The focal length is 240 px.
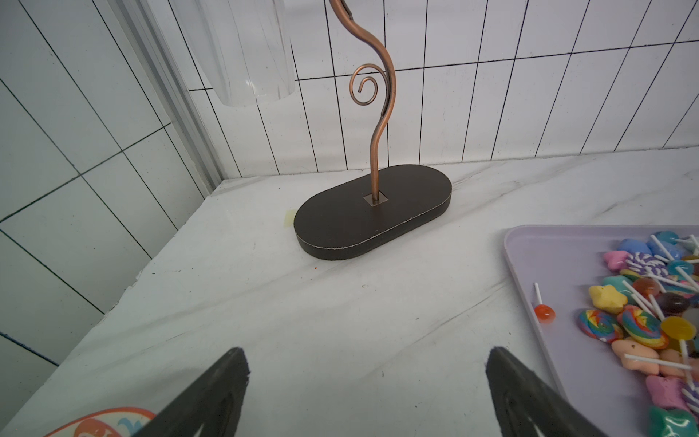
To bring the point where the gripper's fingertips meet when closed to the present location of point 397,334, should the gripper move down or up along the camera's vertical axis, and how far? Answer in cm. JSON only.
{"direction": "down", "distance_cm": 3.5}

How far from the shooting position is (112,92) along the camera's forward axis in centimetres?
31.7

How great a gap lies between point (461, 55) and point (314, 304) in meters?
0.361

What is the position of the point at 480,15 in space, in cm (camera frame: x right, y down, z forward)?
(15.3, -24.7, 31.8)

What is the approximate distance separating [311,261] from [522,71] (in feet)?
1.253

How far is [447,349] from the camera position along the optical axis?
18.6 centimetres

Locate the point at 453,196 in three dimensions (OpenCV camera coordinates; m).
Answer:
(0.122, -0.029, 0.326)

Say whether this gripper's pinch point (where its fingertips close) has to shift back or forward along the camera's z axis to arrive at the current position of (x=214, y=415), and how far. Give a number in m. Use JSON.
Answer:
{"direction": "back", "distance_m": 0.019}

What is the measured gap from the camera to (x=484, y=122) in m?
0.392

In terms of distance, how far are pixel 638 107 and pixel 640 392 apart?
42.4 cm

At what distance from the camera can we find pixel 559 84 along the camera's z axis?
359mm

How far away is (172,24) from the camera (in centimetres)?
35.0

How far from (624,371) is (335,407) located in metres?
0.193

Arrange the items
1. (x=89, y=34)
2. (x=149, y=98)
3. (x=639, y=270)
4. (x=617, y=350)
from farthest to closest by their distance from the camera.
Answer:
(x=149, y=98) → (x=89, y=34) → (x=639, y=270) → (x=617, y=350)

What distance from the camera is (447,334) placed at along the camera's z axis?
0.636 feet

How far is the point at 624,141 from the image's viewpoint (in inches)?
15.87

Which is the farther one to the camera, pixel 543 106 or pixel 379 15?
pixel 543 106

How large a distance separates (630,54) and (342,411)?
53.4 cm

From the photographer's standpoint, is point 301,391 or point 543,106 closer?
point 301,391

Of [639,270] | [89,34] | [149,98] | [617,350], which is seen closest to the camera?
[617,350]

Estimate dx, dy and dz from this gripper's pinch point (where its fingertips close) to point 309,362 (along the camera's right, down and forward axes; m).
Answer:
(-0.039, 0.051, 0.091)

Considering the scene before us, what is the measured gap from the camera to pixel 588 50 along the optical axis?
0.336 metres

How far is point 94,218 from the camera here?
0.292 m

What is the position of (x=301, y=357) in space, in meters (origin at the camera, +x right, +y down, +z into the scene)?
(-0.046, 0.099, 0.189)

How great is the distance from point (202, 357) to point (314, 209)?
0.167m

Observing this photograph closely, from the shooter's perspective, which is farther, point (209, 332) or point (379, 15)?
point (379, 15)

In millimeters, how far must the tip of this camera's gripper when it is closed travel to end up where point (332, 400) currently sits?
98
